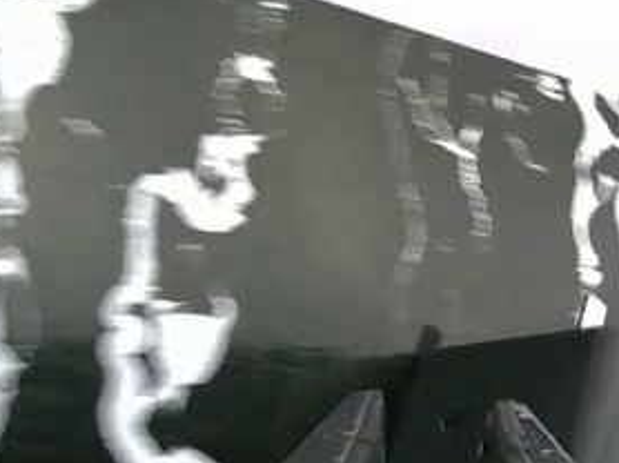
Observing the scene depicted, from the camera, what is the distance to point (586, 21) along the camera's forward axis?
0.706 feet

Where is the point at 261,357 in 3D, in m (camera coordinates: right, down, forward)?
(-0.009, 0.025, 0.176)

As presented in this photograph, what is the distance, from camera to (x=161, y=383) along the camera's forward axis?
0.165 m

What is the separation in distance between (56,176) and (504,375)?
0.293ft

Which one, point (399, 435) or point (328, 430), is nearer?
point (328, 430)

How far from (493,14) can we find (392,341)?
0.085 meters

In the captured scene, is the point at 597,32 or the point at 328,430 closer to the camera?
the point at 328,430

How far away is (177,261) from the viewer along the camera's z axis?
17.2 cm

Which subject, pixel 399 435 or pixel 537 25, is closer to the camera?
pixel 399 435

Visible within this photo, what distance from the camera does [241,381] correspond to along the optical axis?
0.174 metres

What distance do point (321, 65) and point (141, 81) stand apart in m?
0.042

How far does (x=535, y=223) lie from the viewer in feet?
0.733

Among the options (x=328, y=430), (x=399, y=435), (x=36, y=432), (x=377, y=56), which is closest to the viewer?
(x=328, y=430)

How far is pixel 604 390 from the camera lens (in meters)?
0.143

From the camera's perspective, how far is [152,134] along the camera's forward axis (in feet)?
0.574

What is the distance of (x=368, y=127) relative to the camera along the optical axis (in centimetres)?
20.2

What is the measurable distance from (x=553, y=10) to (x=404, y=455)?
0.373 ft

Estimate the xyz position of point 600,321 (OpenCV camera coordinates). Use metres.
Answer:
(0.080, 0.024, 0.229)

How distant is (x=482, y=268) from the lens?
0.693 ft

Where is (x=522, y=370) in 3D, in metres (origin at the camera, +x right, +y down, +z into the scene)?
(0.040, 0.026, 0.159)

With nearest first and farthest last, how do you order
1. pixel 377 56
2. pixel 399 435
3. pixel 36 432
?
pixel 36 432 → pixel 399 435 → pixel 377 56

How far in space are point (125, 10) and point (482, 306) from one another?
4.02 inches

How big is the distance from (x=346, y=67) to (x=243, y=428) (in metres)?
0.084
